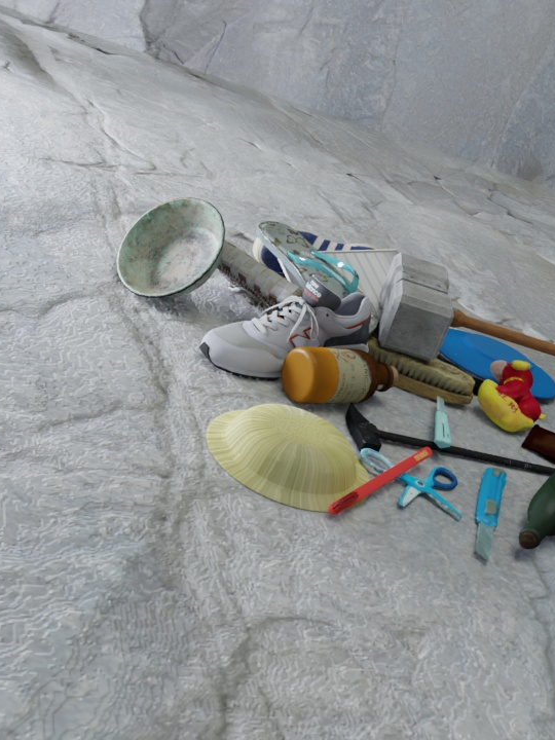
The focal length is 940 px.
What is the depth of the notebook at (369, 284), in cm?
141.3
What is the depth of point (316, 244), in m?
1.435
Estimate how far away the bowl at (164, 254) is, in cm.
125.2
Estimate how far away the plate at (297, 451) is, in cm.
99.6
